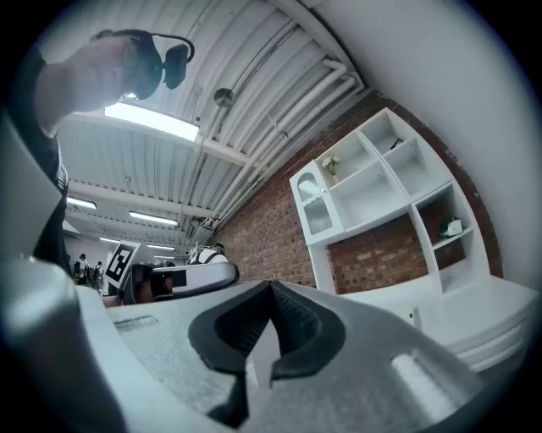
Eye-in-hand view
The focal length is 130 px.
ceiling in frame = yes
range to the spot at (166, 244) (meters) = 4.19
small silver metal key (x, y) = no small silver metal key in view
